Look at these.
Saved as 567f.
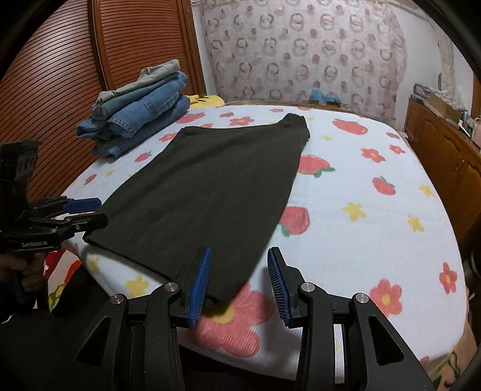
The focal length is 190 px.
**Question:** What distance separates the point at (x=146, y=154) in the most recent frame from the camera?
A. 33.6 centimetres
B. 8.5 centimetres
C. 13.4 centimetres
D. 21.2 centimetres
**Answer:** A. 33.6 centimetres

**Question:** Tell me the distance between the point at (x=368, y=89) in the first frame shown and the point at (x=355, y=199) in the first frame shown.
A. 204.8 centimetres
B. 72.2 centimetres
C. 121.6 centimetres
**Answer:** A. 204.8 centimetres

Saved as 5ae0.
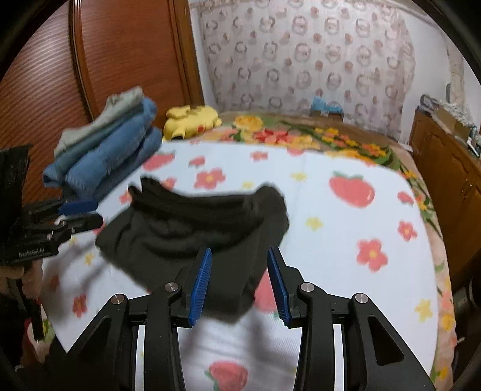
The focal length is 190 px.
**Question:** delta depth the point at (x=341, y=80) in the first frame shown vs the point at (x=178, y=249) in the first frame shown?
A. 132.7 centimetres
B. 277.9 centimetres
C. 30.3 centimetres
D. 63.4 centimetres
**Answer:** A. 132.7 centimetres

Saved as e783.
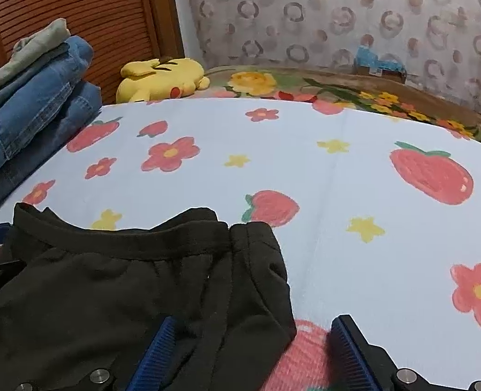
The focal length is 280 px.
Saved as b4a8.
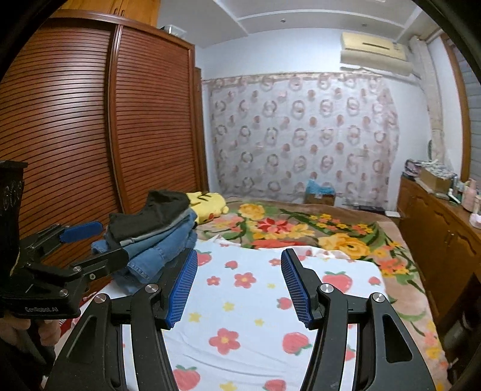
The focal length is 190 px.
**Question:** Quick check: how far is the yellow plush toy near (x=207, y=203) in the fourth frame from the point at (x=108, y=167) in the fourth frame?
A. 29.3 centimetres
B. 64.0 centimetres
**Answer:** B. 64.0 centimetres

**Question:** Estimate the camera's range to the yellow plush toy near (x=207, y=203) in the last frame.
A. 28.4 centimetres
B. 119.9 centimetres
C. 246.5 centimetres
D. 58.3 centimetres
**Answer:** B. 119.9 centimetres

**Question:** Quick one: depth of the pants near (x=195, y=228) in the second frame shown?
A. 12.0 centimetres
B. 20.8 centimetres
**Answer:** B. 20.8 centimetres

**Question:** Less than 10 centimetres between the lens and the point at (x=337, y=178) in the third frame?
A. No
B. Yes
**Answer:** A. No

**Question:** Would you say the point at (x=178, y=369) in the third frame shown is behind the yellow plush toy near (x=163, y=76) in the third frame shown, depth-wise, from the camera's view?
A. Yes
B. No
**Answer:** B. No

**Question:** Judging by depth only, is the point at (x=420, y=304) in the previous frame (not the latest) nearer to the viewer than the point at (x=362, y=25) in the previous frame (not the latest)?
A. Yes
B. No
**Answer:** A. Yes

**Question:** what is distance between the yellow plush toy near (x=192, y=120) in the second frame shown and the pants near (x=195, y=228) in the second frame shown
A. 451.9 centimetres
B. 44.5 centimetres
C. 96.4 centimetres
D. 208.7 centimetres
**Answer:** C. 96.4 centimetres

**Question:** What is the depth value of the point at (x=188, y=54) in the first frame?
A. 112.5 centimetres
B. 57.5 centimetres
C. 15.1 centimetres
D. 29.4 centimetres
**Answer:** A. 112.5 centimetres

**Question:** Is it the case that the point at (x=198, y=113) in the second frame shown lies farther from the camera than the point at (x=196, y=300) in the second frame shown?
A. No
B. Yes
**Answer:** B. Yes

